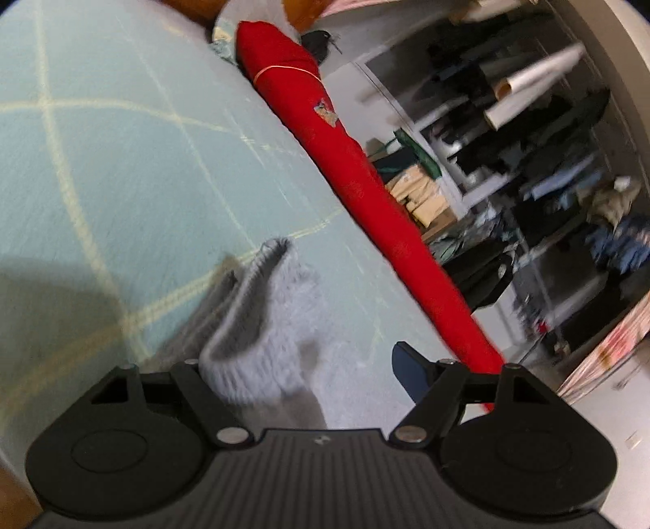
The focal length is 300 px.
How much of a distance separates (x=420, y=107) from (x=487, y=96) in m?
0.711

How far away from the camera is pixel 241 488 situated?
0.046m

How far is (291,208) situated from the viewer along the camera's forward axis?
369 millimetres

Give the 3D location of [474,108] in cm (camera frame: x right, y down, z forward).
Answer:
(133.8, -144.5, 215.4)

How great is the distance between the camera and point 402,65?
2.185 meters

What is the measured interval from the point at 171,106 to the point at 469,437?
12.75 inches

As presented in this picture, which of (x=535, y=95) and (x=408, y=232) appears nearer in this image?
(x=408, y=232)

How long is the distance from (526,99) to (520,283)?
1.722m

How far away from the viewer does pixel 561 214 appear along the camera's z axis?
6.394 ft

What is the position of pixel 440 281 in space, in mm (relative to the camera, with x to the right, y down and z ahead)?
(340, 32, 837)

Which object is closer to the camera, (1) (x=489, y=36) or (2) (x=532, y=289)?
(1) (x=489, y=36)

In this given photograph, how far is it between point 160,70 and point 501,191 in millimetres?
2851

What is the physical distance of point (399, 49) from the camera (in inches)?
83.90

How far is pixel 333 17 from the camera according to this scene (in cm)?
140.1

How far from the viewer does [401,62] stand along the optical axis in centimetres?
217.7

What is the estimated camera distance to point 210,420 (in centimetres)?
6.5

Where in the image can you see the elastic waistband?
[252, 326]

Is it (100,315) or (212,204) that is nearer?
(100,315)
